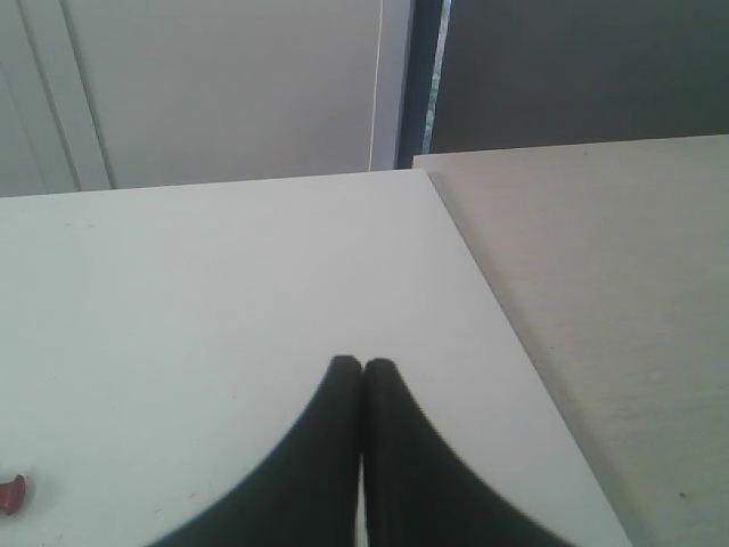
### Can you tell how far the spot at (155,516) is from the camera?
Roughly 413 millimeters.

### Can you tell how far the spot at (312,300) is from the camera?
Roughly 586 millimeters.

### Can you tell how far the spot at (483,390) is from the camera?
Roughly 502 millimeters.

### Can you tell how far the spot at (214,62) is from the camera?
Roughly 840 millimeters.

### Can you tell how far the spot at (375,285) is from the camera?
Roughly 605 millimeters.

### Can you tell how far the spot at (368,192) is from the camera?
Roughly 744 millimeters.

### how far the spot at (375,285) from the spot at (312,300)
Roughly 70 millimeters.

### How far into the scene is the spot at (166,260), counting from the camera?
Roughly 632 millimeters.

